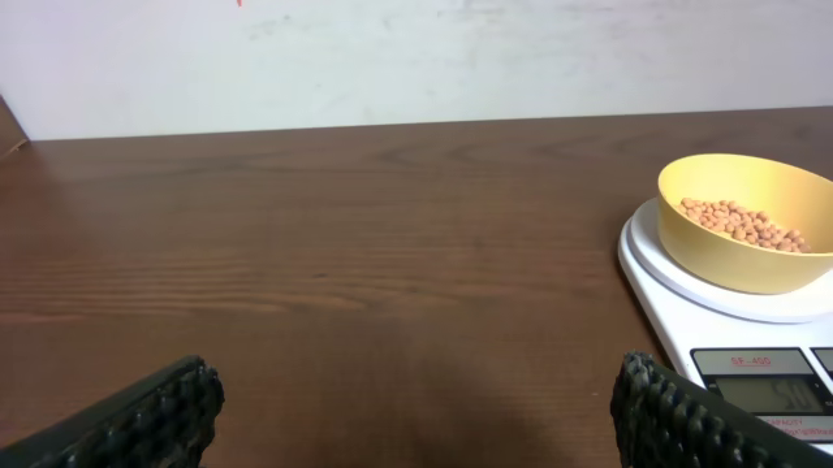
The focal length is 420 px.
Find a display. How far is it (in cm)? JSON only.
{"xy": [764, 395], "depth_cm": 23.4}
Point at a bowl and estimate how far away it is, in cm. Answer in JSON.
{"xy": [771, 187], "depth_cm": 31.7}
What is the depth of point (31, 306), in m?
0.328
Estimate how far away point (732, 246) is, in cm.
24.6
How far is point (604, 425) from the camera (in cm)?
23.9
